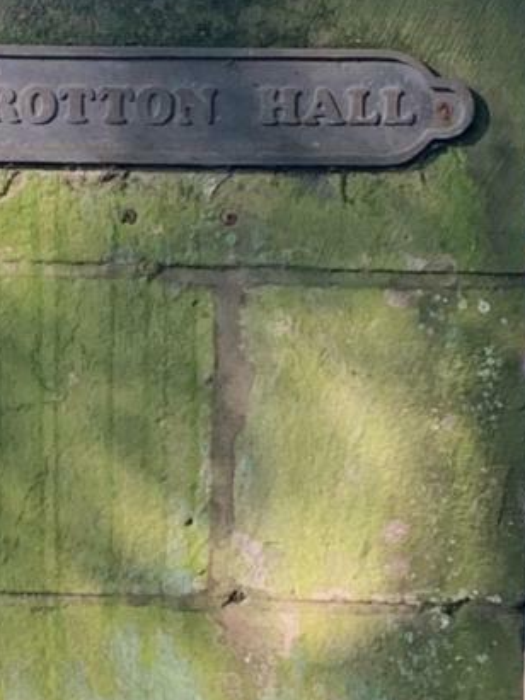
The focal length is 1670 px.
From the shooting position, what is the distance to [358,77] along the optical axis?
198cm

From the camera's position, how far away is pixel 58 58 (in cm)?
199

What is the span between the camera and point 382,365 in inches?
78.4

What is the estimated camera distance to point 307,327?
1993mm

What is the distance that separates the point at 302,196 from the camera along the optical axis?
1.99m

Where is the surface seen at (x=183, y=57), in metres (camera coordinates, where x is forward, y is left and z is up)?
(1.98, 0.09, 0.34)

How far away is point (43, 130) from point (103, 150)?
0.07 m

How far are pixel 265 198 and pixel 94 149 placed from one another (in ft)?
0.69

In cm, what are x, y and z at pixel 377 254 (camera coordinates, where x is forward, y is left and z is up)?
(199, -14, 11)

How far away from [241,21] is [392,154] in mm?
237

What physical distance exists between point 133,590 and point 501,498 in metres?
0.46

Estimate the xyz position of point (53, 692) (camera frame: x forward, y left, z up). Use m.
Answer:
(2.01, 0.25, -0.42)

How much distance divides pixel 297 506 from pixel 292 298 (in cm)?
25

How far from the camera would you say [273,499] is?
199 centimetres

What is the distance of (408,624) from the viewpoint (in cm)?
199

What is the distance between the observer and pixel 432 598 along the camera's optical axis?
1.99 m

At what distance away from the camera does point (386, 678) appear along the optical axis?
1993 mm

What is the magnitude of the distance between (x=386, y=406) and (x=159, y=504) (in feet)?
0.97
